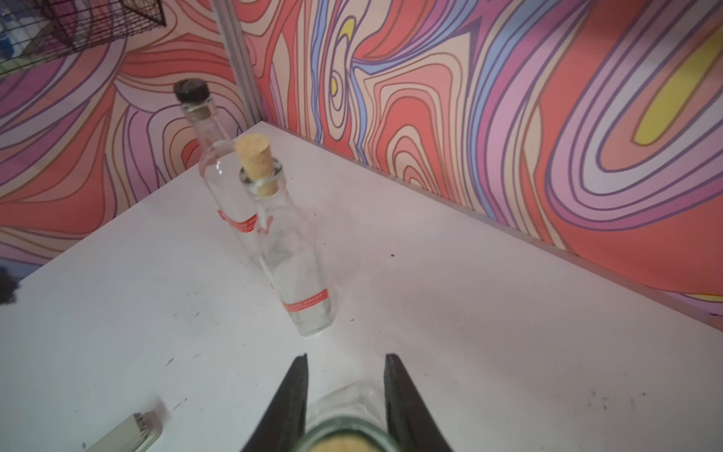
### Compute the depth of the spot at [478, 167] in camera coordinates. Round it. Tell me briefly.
The depth of the spot at [478, 167] is 46 centimeters.

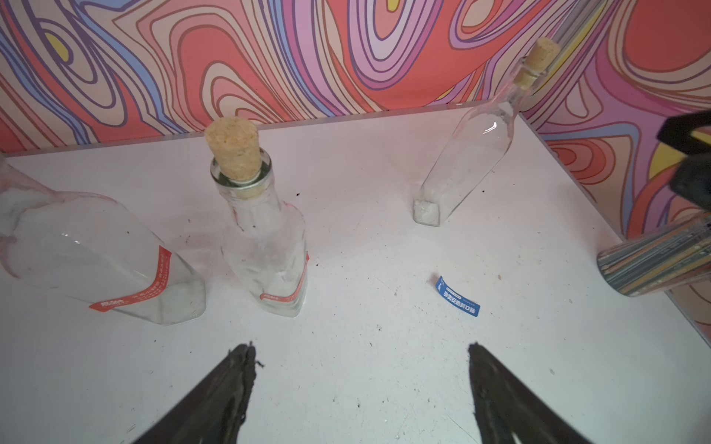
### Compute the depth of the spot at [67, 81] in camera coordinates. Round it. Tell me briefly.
The depth of the spot at [67, 81] is 36 centimeters.

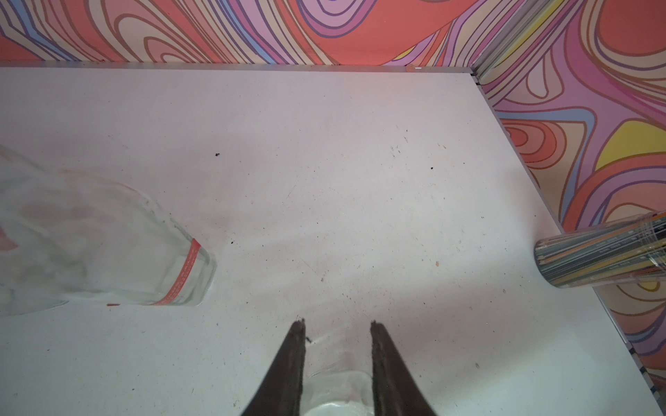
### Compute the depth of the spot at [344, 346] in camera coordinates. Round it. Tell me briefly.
The depth of the spot at [344, 346] is 29 centimeters.

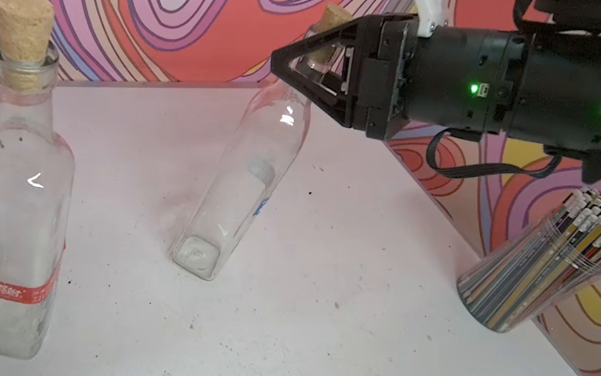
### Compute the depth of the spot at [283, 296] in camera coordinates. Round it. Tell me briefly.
The depth of the spot at [283, 296] is 49 centimeters.

